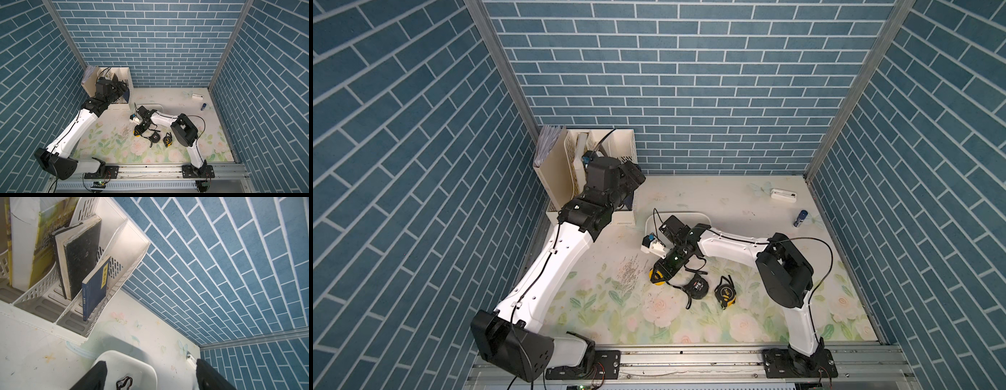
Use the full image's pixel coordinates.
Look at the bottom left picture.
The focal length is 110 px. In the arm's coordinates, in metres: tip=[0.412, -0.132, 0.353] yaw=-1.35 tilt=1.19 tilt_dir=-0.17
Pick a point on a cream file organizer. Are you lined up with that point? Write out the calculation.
Cream file organizer: at (117, 252)
Spot straight below the gripper: (68, 370)
Gap right in the image ≈ 0.000 m
Gap up in the image ≈ 0.323 m
Image right, in the arm's axes = (cos(yaw), sin(yaw)) = (cos(-1.35), sin(-1.35)) = (0.219, -0.976)
Image up, in the arm's axes = (-sin(yaw), cos(yaw)) = (0.976, 0.219)
Move = gap right × image right + gap up × image up = 0.000 × (0.219, -0.976) + 0.323 × (0.976, 0.219) = (0.315, 0.071) m
Goal = tip + move = (0.412, -0.132) + (0.315, 0.071) = (0.727, -0.061) m
Length of the move = √(0.315² + 0.071²) = 0.323 m
Lined up (within 0.02 m)? 0.323 ≥ 0.02, so no
